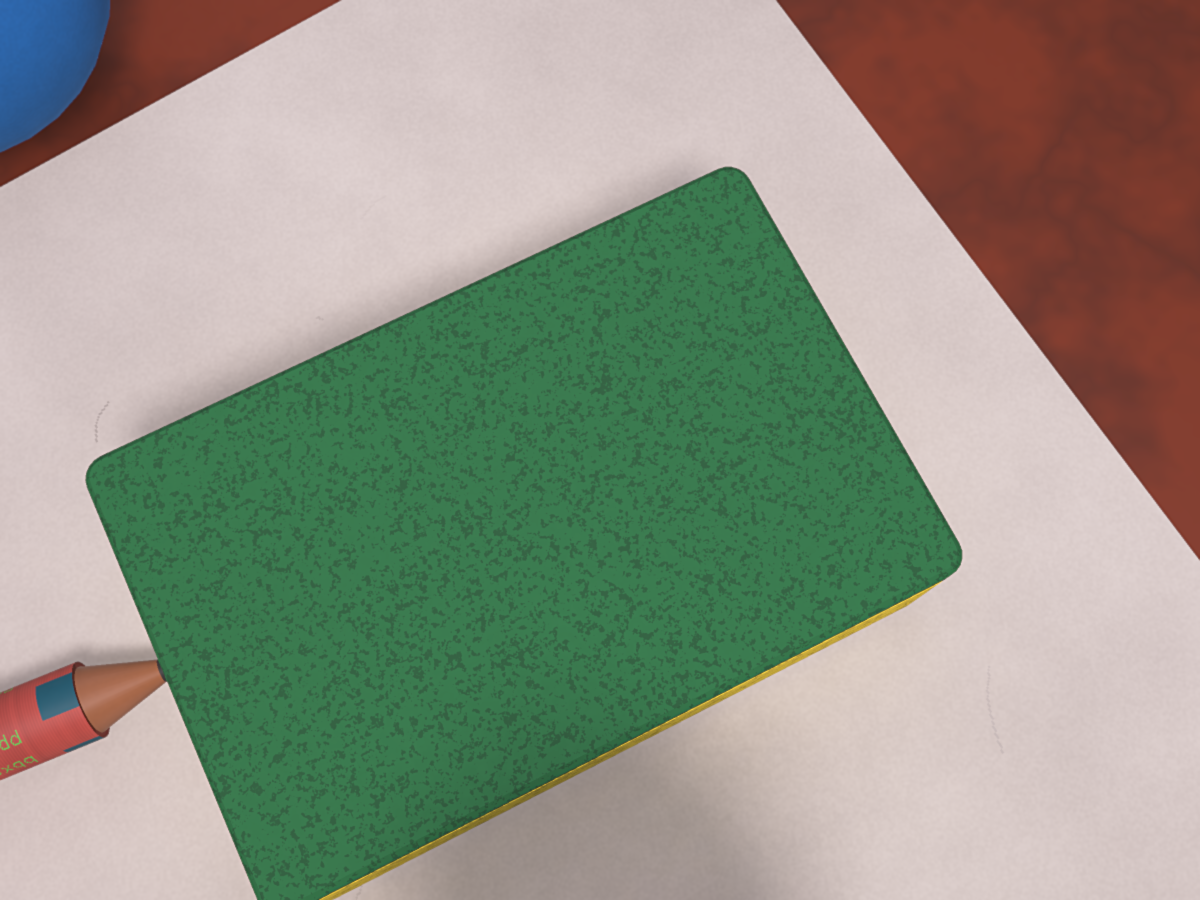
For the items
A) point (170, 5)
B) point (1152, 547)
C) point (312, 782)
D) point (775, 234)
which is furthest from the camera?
point (170, 5)

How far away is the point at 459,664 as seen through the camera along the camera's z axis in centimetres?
19.8

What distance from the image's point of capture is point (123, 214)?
253 millimetres

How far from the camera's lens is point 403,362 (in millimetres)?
210

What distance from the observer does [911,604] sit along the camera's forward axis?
0.234 m

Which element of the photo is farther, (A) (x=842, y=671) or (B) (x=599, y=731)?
(A) (x=842, y=671)

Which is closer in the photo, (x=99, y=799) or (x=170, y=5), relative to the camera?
(x=99, y=799)

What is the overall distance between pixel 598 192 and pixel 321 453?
7.9 cm

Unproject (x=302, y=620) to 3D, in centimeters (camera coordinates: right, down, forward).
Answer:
(-4.3, 2.5, 20.0)

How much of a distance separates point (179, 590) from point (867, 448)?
10.4cm

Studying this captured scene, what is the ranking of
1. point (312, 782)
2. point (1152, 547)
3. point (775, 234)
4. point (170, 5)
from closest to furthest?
point (312, 782) < point (775, 234) < point (1152, 547) < point (170, 5)

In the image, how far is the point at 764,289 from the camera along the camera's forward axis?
21.3cm

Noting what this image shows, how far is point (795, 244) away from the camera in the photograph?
25.1 cm

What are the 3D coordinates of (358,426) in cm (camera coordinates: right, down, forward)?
(-3.6, -0.4, 20.7)

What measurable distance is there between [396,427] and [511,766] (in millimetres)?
53

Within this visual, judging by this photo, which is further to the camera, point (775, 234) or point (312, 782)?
point (775, 234)

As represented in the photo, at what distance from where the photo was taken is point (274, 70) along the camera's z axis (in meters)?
0.261

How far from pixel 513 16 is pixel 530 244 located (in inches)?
1.86

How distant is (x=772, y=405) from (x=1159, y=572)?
7.9 centimetres

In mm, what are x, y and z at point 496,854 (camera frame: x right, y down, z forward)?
(-17, 66, 224)

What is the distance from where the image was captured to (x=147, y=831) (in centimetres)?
22.5

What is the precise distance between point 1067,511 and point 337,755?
130 millimetres

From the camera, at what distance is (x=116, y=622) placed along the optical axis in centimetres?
23.4
